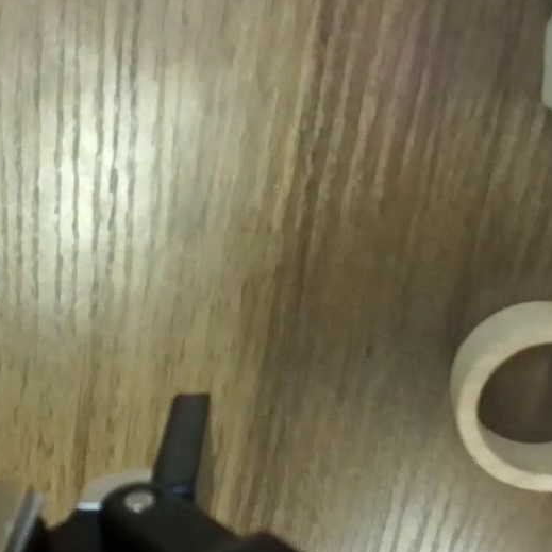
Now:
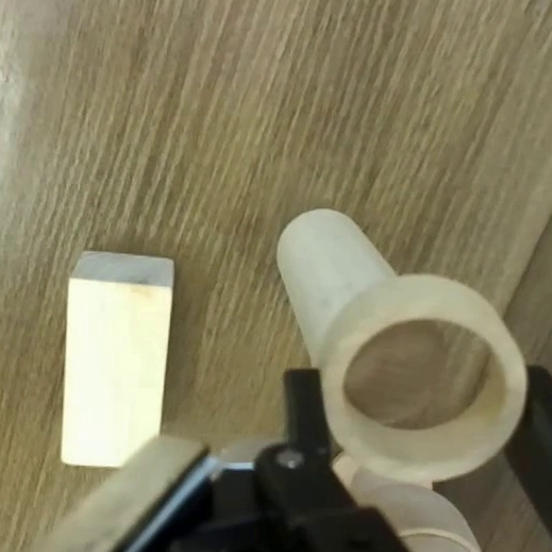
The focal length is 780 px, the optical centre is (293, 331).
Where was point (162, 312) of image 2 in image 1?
out of view
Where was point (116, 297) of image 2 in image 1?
out of view
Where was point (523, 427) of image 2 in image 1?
on the gripper
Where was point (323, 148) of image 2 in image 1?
out of view
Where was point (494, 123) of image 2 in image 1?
out of view
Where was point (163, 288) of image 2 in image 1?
out of view
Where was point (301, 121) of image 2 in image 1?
out of view
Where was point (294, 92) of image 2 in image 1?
out of view
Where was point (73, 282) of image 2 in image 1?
out of view
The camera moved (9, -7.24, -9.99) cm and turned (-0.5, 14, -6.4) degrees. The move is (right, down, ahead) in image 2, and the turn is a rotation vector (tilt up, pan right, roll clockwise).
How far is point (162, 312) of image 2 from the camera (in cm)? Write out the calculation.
Same point in image 1: out of view, so can't triangulate
Depth ≈ 22.9 cm
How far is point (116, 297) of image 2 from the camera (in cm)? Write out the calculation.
Same point in image 1: out of view, so can't triangulate
Depth ≈ 22.6 cm
